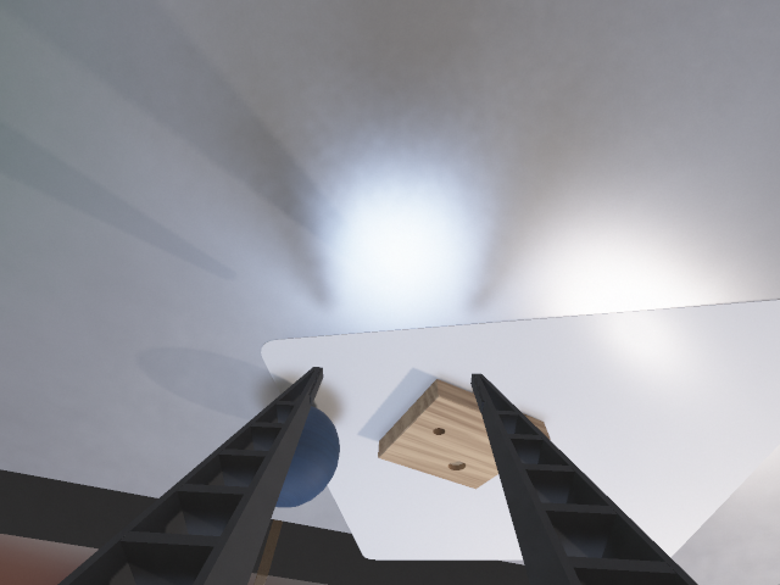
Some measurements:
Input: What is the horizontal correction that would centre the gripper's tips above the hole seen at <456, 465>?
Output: 124 millimeters
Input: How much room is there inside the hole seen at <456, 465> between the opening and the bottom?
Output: 4 millimeters
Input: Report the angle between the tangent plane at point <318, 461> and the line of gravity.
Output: 26°
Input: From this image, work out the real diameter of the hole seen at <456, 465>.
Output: 13 millimeters
